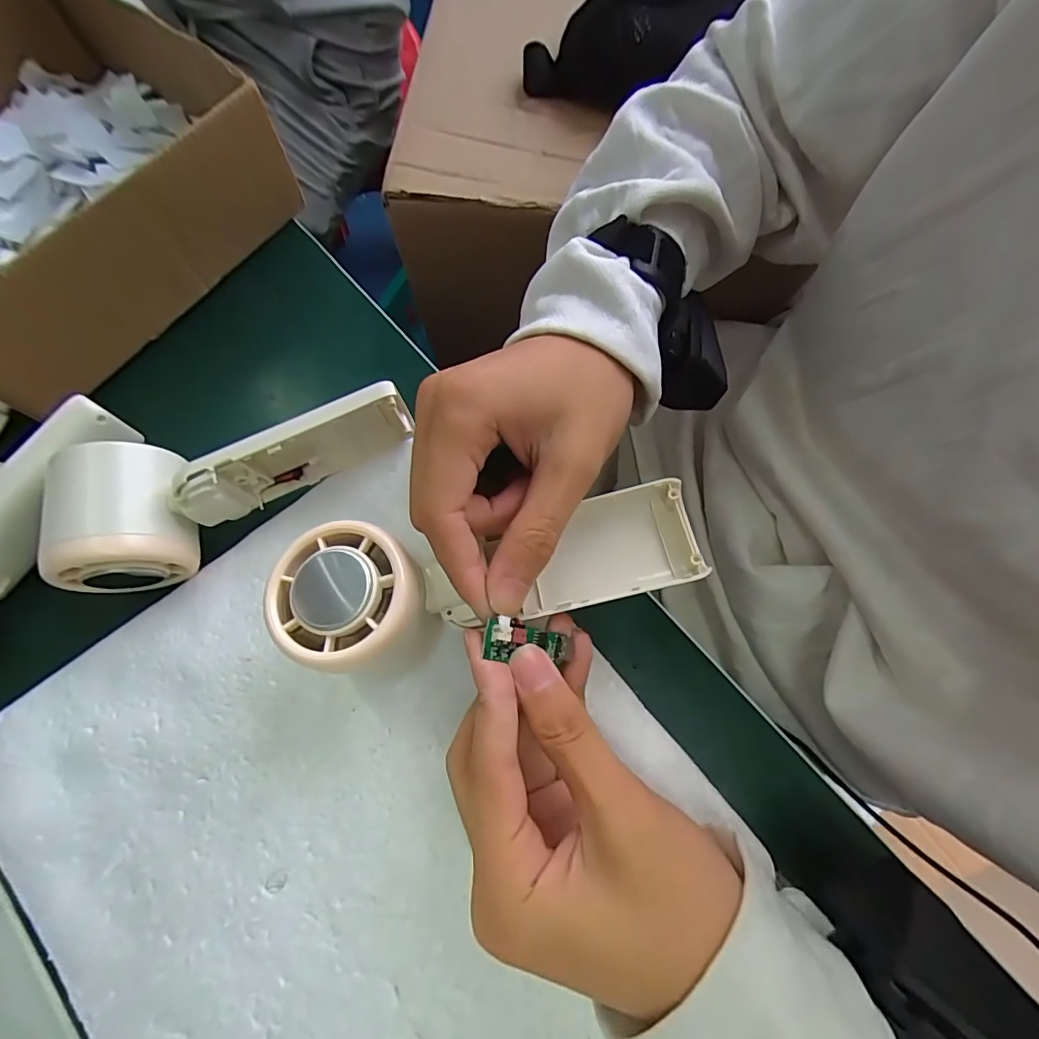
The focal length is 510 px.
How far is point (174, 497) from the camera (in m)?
0.208
